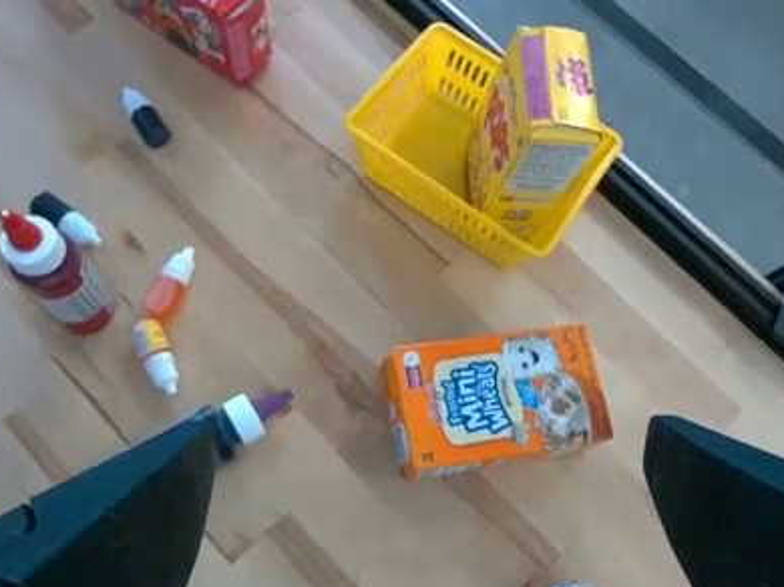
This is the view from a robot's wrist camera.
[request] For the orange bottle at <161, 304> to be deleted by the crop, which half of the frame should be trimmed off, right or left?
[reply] left
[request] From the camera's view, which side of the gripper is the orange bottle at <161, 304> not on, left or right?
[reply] right
